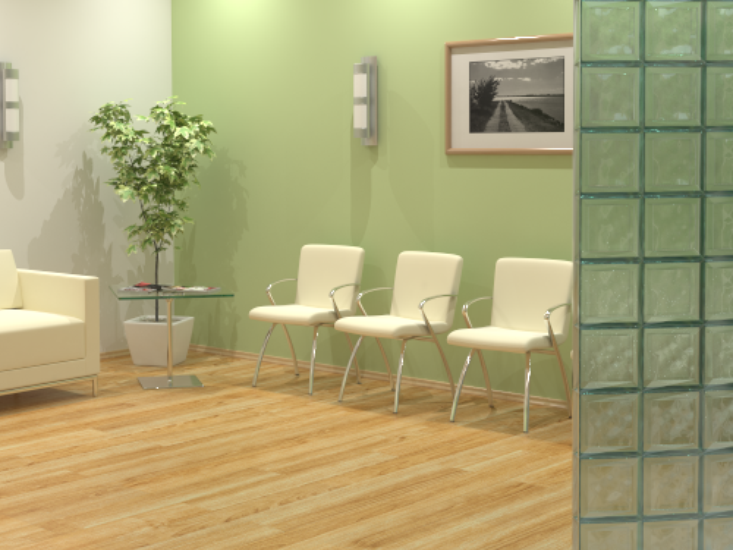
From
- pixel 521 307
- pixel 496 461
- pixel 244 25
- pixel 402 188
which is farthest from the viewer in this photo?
pixel 244 25

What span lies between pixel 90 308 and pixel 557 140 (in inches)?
117

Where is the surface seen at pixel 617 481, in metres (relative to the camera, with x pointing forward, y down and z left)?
(4.16, 0.63, -0.76)

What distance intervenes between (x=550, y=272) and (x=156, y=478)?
2718mm

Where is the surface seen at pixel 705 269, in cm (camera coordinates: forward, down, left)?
(415, -2, -103)

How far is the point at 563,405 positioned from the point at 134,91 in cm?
388

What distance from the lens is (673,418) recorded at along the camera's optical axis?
4.18 metres

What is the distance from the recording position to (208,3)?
9387mm

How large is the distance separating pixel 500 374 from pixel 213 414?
1.79 metres

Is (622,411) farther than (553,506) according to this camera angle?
No

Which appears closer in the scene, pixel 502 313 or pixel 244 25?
pixel 502 313

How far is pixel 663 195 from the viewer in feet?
13.4

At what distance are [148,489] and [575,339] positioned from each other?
2.53 m

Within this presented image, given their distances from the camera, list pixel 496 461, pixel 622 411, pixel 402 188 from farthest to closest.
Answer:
pixel 402 188 → pixel 496 461 → pixel 622 411

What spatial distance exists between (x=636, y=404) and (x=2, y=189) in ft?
18.3

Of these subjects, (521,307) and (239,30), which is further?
(239,30)

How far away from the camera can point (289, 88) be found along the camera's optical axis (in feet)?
29.4

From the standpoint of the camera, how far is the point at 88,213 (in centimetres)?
916

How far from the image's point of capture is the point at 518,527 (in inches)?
215

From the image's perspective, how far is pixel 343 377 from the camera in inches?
313

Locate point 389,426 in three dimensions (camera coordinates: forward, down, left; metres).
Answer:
(7.30, 0.83, -0.12)

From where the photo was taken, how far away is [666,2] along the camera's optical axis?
404 centimetres

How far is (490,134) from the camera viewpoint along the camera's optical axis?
26.2 feet
